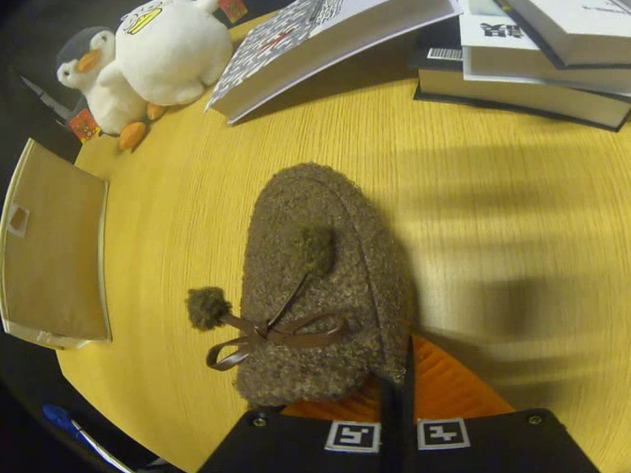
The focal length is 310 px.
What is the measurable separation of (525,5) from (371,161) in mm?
162

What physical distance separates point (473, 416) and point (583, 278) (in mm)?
125

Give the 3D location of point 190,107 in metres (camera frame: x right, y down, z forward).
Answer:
(-0.181, -0.188, 0.360)

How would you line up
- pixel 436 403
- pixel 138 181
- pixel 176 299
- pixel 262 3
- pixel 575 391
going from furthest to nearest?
pixel 262 3
pixel 138 181
pixel 176 299
pixel 575 391
pixel 436 403

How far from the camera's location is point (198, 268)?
0.255 meters

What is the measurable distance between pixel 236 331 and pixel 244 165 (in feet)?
0.529

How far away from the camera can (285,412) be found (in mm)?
86

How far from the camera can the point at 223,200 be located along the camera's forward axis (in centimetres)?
26.7

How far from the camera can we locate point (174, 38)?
0.259m

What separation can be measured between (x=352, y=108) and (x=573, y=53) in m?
0.182

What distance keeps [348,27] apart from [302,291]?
189mm

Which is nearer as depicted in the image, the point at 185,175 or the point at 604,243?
the point at 604,243

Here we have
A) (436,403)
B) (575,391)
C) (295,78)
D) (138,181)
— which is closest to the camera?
(436,403)

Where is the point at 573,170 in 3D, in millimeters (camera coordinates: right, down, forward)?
(163, -48, 143)

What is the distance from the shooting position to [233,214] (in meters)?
0.256

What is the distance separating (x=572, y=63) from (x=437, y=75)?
97 millimetres

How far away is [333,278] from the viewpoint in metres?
0.123

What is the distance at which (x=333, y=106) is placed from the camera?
0.248 metres

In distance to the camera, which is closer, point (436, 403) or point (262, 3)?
point (436, 403)

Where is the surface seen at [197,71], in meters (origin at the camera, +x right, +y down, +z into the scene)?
(-0.166, -0.228, 0.321)

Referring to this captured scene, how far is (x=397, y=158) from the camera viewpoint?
20.4cm

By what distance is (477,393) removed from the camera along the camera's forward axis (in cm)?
8.0
